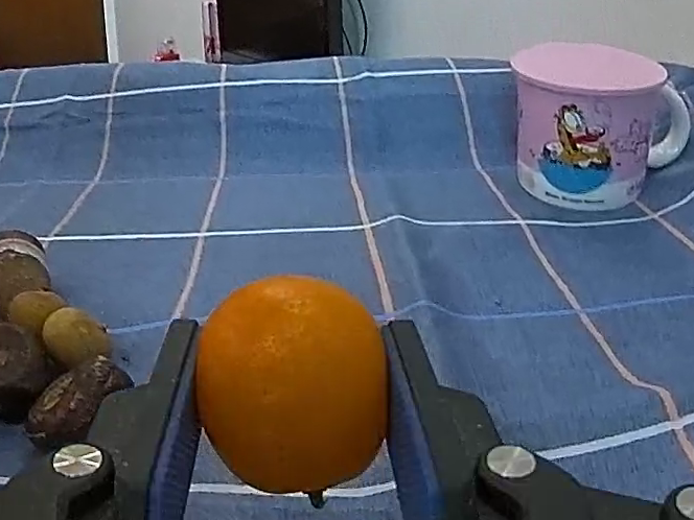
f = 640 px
(1) If the arm carries something sideways from the pink cartoon mug to the smaller orange at pixel 293,369, which direction does it move across the picture, right or left?
Solution: Left.
(2) Would the pink cartoon mug have to move rightward in the picture to reach its centre?
Solution: No.
(3) If the photo is revealed on screen with a downward wipe, which of the pink cartoon mug or the smaller orange at pixel 293,369 shows up first?
Solution: The pink cartoon mug.
